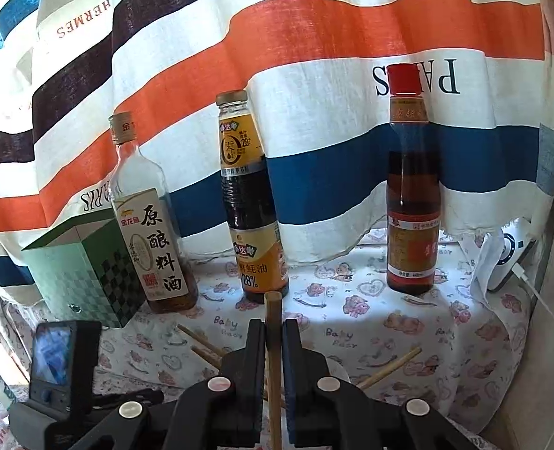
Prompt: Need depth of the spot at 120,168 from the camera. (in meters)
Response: 0.30 m

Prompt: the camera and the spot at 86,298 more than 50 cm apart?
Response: No

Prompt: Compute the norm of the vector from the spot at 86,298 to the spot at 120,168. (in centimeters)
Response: 18 cm

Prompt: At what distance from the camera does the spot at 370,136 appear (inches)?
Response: 11 in

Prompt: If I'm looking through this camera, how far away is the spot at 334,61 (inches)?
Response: 9 in

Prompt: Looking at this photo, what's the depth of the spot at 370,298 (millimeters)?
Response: 315 mm

